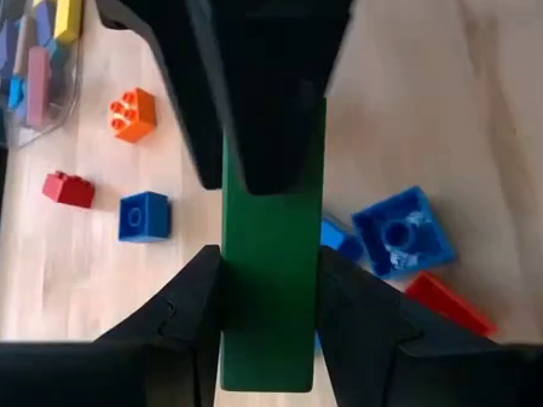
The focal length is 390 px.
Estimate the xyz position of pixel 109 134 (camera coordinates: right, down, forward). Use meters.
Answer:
(-0.147, -0.062, 0.340)

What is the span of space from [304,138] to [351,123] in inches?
5.63

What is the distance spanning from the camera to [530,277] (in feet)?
0.541

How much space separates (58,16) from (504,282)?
452mm

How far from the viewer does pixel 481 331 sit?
15.2 centimetres

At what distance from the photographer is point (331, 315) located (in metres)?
0.087

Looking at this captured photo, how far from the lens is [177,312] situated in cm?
6.8

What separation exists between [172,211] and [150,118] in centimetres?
8.1

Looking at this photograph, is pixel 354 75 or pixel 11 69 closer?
pixel 354 75

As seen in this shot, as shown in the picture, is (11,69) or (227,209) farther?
(11,69)

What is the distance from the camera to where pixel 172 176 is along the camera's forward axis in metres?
0.285

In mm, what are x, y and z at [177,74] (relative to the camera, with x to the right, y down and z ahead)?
(-30, -40, 120)

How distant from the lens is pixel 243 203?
0.302ft

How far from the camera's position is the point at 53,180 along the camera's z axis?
1.046 ft

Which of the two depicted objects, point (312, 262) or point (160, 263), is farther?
point (160, 263)

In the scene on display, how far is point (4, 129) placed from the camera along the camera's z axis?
45.5 centimetres

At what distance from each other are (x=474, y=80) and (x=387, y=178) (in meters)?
0.058
